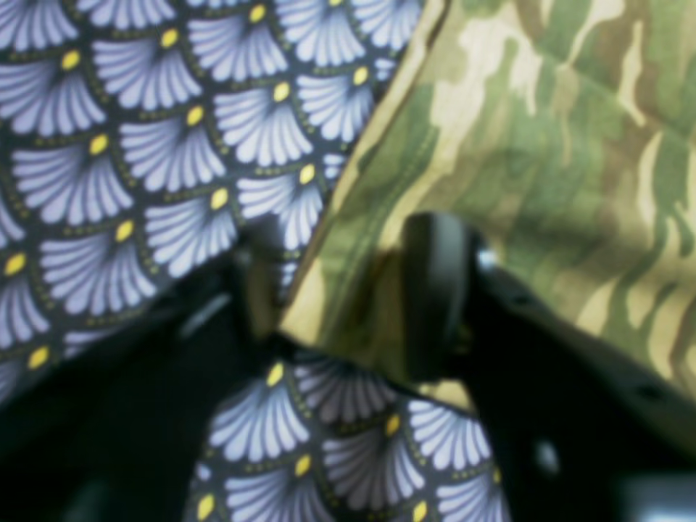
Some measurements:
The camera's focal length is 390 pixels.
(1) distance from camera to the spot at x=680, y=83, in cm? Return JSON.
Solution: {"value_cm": 15.4}
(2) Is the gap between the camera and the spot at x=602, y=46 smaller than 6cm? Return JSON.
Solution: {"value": false}
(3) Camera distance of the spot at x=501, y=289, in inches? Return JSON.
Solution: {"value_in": 3.3}
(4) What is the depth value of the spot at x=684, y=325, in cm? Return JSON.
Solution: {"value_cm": 13.9}
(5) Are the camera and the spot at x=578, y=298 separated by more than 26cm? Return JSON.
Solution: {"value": false}
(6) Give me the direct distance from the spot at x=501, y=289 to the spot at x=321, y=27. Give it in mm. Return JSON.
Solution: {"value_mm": 105}
